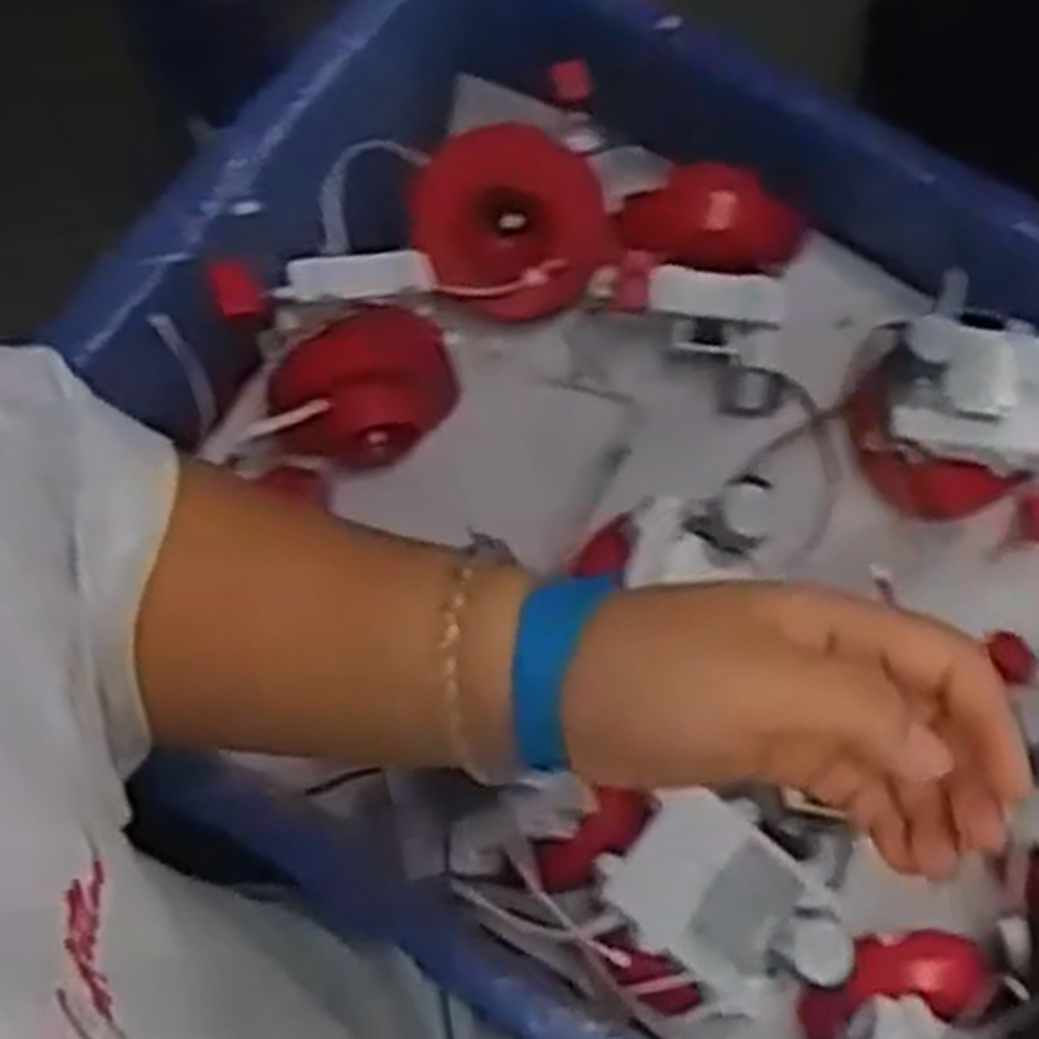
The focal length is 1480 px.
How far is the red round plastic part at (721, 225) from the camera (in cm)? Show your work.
Endpoints: (625, 200), (801, 239)
Physical span ≈ 8.3 cm
Apparent span = √((801 − 625)² + (239 − 200)²) = 180 px
Distance from the camera = focal length × physical span ÷ apparent span = 1480 × 8.3 ÷ 180 = 68.2 cm
